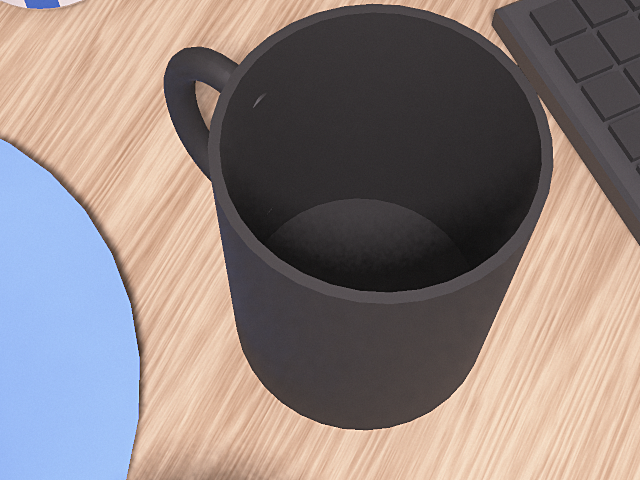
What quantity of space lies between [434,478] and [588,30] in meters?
0.18

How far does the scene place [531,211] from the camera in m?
0.27

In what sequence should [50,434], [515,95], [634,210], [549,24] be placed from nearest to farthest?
[515,95]
[50,434]
[634,210]
[549,24]

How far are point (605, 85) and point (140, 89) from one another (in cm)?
17.8

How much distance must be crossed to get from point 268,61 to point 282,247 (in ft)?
0.35

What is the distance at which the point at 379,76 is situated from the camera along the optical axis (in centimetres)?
32.0

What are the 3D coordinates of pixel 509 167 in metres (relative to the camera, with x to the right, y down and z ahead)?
(0.055, -0.021, 0.310)

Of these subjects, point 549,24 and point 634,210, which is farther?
point 549,24

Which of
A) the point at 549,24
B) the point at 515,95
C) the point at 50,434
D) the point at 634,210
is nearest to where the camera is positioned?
the point at 515,95

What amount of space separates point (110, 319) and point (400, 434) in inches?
4.15

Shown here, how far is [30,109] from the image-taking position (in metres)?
0.41

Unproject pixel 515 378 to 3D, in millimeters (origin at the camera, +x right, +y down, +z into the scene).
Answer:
(68, 48, 368)

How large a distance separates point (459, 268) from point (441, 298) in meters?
0.12

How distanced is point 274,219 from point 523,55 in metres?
0.12

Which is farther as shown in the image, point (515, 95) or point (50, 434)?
point (50, 434)

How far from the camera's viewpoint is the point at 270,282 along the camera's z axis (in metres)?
0.27

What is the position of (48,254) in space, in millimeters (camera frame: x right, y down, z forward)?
(-95, 5, 372)

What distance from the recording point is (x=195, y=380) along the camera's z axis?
0.37 m

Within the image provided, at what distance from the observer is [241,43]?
42.6 cm

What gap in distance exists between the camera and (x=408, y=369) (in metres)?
0.30

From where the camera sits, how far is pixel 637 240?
0.39 m

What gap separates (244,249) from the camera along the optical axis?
26.7 centimetres
